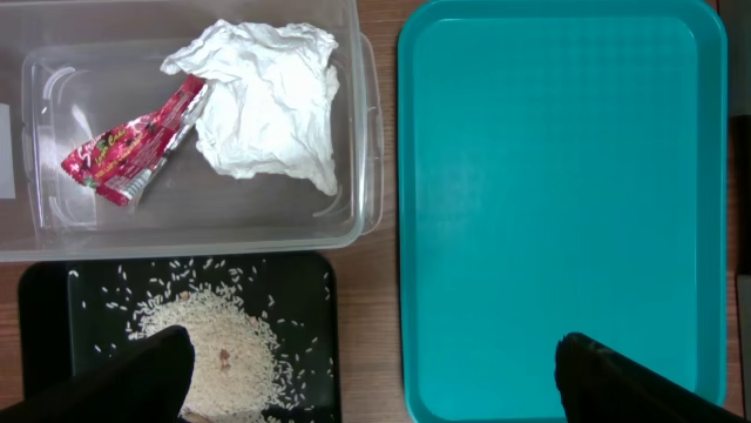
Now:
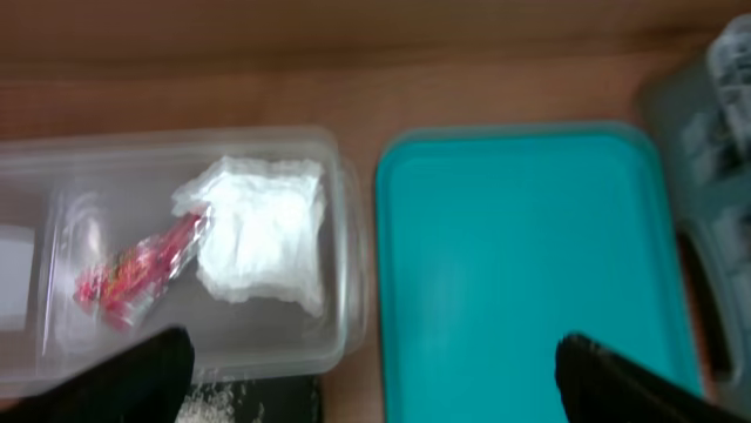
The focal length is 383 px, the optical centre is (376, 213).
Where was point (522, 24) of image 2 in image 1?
out of view
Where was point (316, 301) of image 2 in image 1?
[329, 179]
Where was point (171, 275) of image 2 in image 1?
[169, 145]
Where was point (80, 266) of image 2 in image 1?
[65, 133]
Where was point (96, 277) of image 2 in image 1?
[84, 144]
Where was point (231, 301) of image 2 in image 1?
[237, 176]
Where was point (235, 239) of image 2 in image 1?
[237, 105]
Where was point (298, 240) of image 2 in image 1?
[308, 114]
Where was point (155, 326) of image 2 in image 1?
[156, 201]
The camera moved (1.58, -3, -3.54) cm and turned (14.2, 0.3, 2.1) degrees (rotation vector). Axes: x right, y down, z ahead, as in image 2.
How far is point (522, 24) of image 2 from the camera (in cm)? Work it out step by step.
Match in image 1: out of view, so can't triangulate
Depth by eye ≈ 40.6 cm
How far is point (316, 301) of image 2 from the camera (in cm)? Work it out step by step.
Match in image 1: (329, 179)
Lens distortion: small
Without the rotation = (329, 179) rotated by (-14.2, -0.3, -2.1) degrees = (327, 276)
Shift in y = 276 − 301 = -25 px
Pixels from centre = 276 − 213 = 63 px
Depth = (focal length × move down − pixels from centre × move ahead) / shift = (383 × (-3) − 63 × (-3.54)) / (-25) = (-1149 − (-223.02)) / (-25) = -925.98 / (-25) = 37.0 cm
